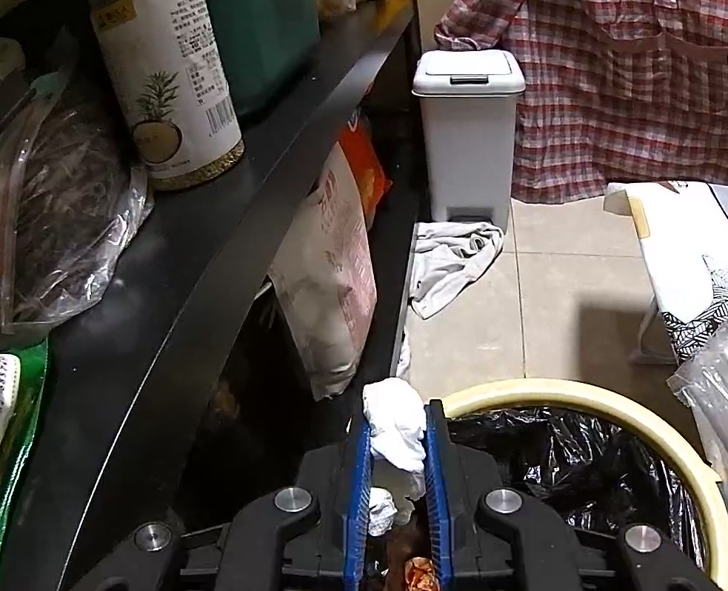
- lens-to-surface at (437, 395) distance (cm): 67.6
- viewer distance to the surface at (45, 536) (cm): 10.3
- measured depth of the surface at (24, 165) (cm): 13.9
- real distance the surface at (566, 490) to the surface at (24, 165) (cm): 39.9
- the surface at (258, 554) depth (from camera) (cm): 6.2
- farther one between the surface at (566, 490) and the surface at (49, 495): surface at (566, 490)
- the surface at (386, 444) distance from lens (cm): 10.9
